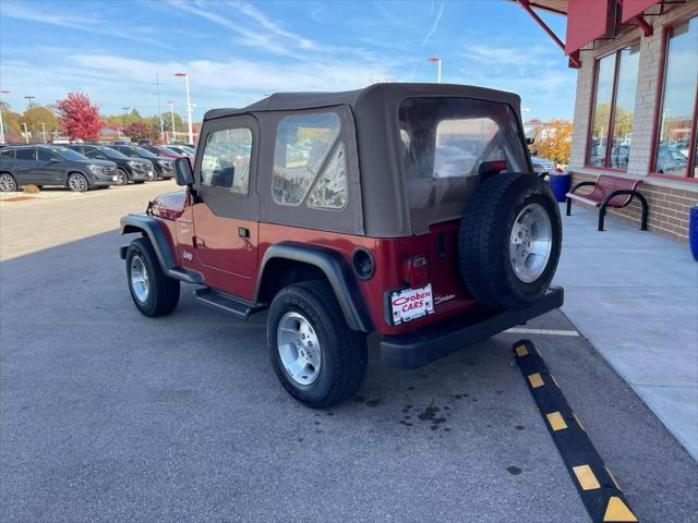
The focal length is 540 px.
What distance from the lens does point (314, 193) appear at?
3.46 meters

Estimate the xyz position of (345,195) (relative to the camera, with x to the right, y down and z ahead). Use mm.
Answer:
(-23, -393, 3244)

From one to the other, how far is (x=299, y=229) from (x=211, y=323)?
2.24 metres

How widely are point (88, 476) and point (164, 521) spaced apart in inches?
25.1

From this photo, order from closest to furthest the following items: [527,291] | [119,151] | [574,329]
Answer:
[527,291], [574,329], [119,151]

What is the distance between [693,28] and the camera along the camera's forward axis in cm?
854

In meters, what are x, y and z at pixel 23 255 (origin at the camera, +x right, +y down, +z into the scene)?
(-5.20, -0.10, 8.70)

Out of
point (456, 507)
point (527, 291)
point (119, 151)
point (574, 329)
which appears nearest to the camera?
point (456, 507)

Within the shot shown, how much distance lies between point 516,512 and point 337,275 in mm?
1521

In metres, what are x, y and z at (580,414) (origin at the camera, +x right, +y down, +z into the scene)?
(1.46, 0.97, 3.44)

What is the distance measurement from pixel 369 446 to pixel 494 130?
233cm

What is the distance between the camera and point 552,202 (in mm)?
3506

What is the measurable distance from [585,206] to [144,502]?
12719 millimetres

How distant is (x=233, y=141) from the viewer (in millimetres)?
4156

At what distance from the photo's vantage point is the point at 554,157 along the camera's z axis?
2723 centimetres

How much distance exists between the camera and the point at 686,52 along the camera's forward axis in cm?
870

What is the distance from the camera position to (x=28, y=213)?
14.2m

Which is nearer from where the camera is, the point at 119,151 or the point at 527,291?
the point at 527,291

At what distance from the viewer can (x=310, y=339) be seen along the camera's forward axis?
140 inches

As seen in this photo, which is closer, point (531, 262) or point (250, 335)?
point (531, 262)

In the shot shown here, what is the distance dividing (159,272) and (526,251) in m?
3.42

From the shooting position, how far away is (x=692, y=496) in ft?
8.69
